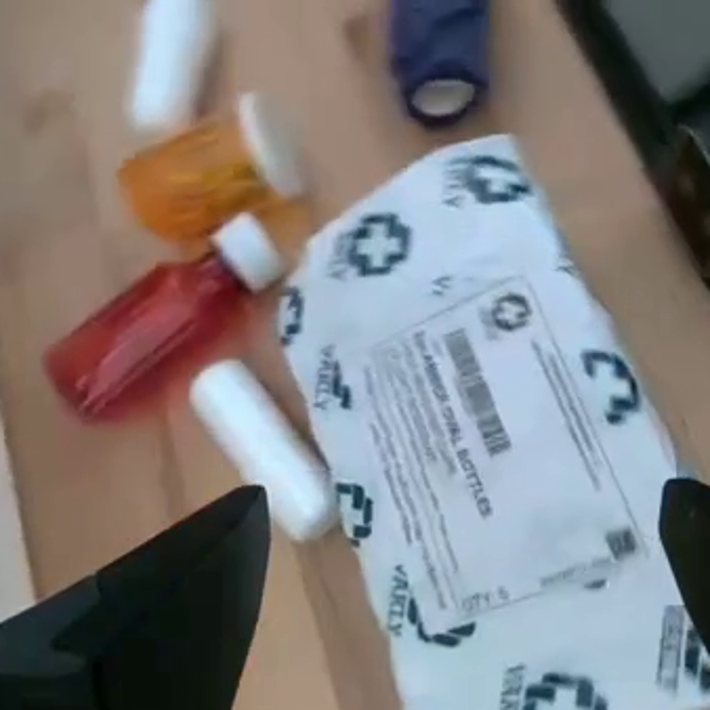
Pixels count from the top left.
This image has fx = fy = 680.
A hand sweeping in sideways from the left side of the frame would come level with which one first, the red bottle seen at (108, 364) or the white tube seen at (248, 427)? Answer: The red bottle.
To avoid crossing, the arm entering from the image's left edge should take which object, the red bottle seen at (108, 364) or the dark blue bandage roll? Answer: The red bottle.
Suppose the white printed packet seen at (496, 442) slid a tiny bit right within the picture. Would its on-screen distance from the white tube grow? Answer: Yes.
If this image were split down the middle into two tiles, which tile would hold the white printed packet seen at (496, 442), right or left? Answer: Right.
